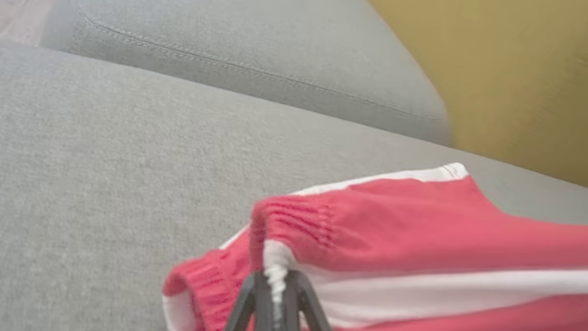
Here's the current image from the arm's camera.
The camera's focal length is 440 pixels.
Prompt: I want to know how far point (184, 120) is from point (462, 62). Answer in centimetres.
Response: 58.5 centimetres.

Prompt: Need the closer of the yellow cushion @ (554, 38) and point (462, 62) to the camera.
Response: The yellow cushion @ (554, 38).

Prompt: Compare the depth of point (65, 232) and point (184, 120). Which is farther?
Response: Point (184, 120).

Prompt: Given 60 centimetres, is point (275, 173) nearer the camera than that? (Y/N)
Response: Y.

Prompt: how far point (275, 173) from point (65, 232)
Answer in centimetres.
Response: 14.1 centimetres.

